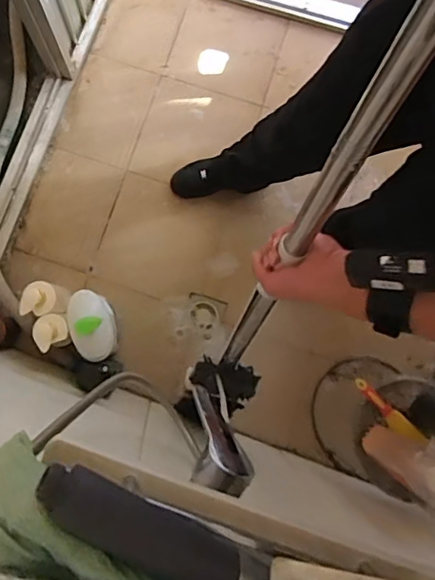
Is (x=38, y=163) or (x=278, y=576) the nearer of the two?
(x=278, y=576)

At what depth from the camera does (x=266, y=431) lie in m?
1.364

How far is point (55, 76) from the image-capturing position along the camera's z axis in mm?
1300

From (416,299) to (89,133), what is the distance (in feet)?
3.558

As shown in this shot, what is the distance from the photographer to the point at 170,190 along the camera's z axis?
1365mm

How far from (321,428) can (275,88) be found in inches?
34.94

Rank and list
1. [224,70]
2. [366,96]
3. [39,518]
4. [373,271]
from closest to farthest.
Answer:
[39,518] < [366,96] < [373,271] < [224,70]

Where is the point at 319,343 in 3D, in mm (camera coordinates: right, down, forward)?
(252, 119, 1406)

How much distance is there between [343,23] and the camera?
1406 mm

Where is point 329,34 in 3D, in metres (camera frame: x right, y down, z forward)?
(0.324, -0.738, 1.419)

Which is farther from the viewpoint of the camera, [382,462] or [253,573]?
[382,462]

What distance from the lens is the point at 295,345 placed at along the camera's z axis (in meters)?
1.404

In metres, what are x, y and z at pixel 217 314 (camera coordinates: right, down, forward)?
(-0.005, 0.052, 1.374)

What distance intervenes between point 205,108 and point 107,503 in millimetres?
1239

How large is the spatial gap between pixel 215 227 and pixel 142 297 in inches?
10.75

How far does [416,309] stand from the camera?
18.72 inches

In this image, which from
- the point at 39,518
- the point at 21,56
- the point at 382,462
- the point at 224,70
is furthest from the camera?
the point at 224,70

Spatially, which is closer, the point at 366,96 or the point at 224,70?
the point at 366,96

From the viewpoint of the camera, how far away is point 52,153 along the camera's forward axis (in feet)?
4.321

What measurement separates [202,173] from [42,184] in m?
0.432

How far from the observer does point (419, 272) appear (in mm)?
450

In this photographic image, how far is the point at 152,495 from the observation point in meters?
0.348

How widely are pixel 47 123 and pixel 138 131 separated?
252 mm
